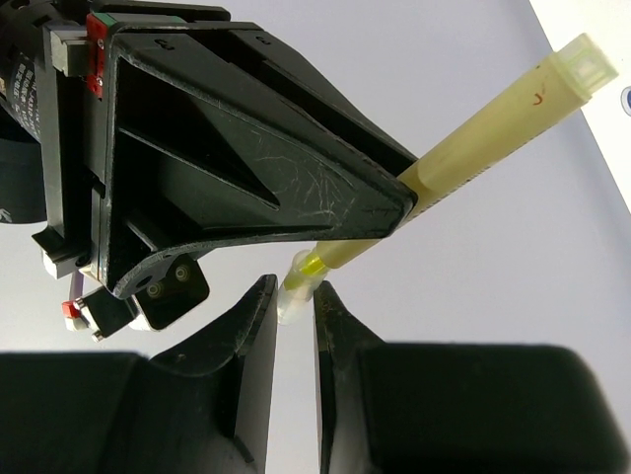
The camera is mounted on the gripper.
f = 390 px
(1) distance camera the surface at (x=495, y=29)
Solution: about 576 mm
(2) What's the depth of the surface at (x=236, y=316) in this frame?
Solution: about 102 mm
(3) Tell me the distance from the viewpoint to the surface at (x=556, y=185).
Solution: about 535 mm
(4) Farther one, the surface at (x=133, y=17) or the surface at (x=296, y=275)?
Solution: the surface at (x=296, y=275)
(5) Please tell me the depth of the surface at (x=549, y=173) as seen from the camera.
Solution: about 539 mm
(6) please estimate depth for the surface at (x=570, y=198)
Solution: about 529 mm
